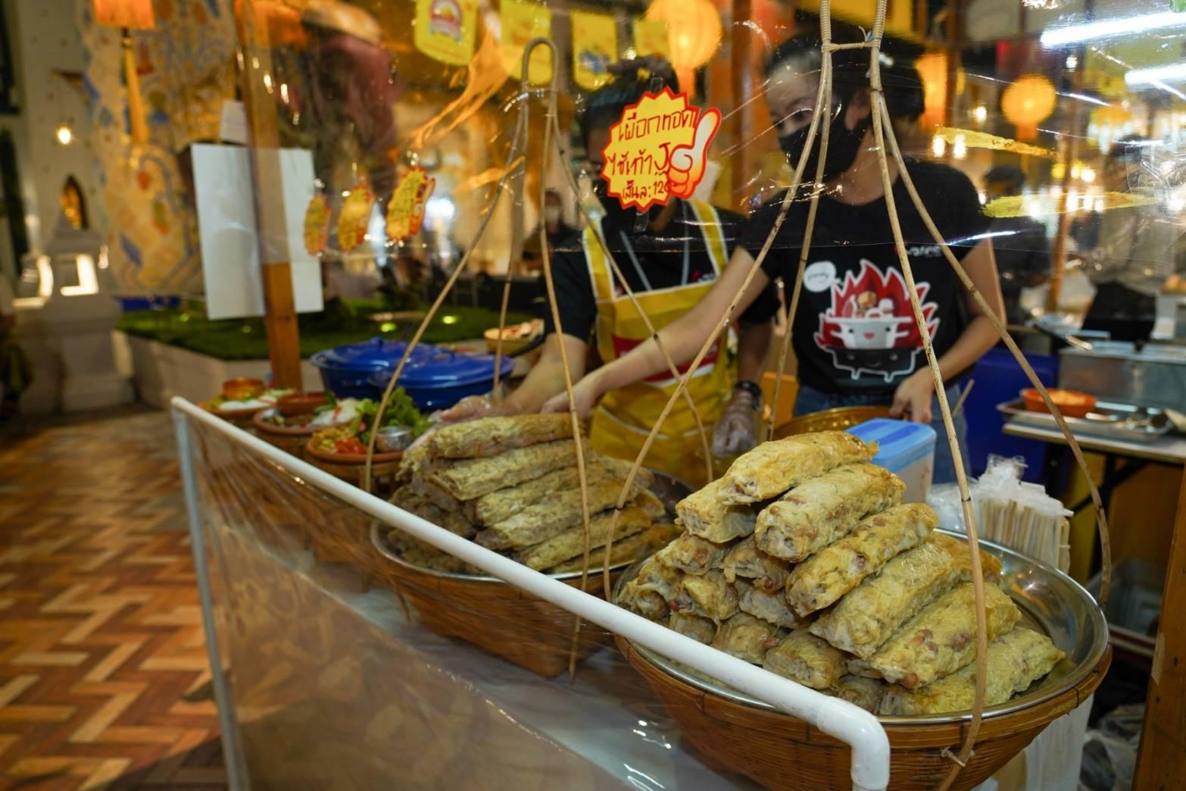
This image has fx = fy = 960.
What's the camera depth reading for the spot at [296, 17]?
Options: 4 feet | 8 feet | 2 feet
Answer: 8 feet
Would you say the blue lid near [450, 369] lies more than 10 feet from where the camera is?
Options: Yes | No
Answer: No
I'm trying to figure out if the spot at [959, 131] or the spot at [603, 308] is closer to the camera. Which?
Options: the spot at [603, 308] | the spot at [959, 131]
Answer: the spot at [959, 131]
Can you estimate how far the spot at [603, 308] is from the woven bamboo tray near [494, 612]?
Options: 3 feet | 2 feet | 11 feet | 6 feet
Answer: 3 feet
Using depth, how far is the stainless steel tray near [1038, 612] from the blue lid near [450, 369]?
Options: 8 feet | 5 feet
Answer: 5 feet
8 feet — is the woven bamboo tray near [494, 612] closer than that to the camera?
Options: Yes | No
Answer: Yes
Give me the depth of the stainless steel tray near [1038, 612].
Options: 1 foot | 2 feet | 4 feet | 8 feet
Answer: 4 feet
